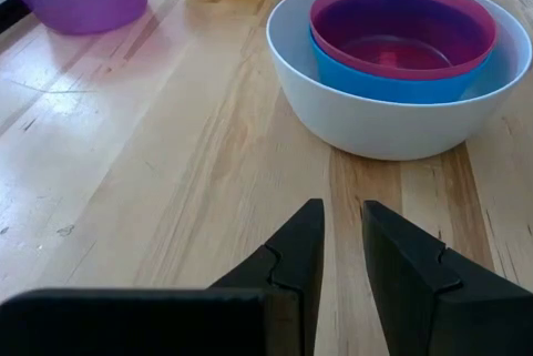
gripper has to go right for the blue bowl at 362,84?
yes
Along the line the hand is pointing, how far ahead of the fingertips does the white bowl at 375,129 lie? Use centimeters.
Around 8.8 centimeters to go.
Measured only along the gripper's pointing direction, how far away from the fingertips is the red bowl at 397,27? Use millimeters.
The red bowl at 397,27: 206 millimeters.
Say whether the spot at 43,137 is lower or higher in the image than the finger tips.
The spot at 43,137 is higher in the image.
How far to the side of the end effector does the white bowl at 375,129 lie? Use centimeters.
Just about 2.2 centimeters to the right.
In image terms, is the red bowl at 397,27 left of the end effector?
no
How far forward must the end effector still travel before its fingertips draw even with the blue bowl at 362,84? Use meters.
Around 0.105 meters forward.
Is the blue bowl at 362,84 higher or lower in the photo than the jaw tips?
The blue bowl at 362,84 is higher in the photo.
